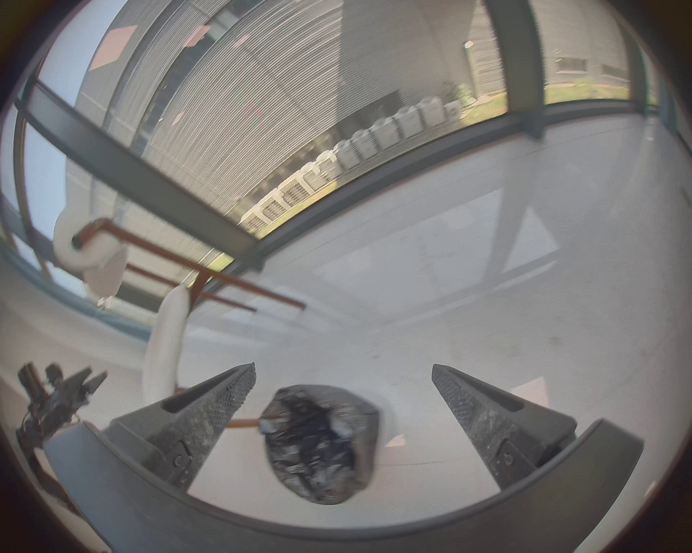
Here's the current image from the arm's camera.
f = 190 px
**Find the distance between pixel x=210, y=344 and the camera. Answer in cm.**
roughly 103.3 centimeters

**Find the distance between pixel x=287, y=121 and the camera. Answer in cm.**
roughly 51.5 centimeters

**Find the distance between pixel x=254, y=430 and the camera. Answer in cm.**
roughly 60.1 centimeters

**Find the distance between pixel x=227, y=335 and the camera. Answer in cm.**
roughly 95.0 centimeters

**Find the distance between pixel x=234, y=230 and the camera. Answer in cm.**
roughly 89.5 centimeters

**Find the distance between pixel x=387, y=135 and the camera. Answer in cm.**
roughly 60.0 centimeters

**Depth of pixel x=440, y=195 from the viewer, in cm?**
roughly 59.7 centimeters

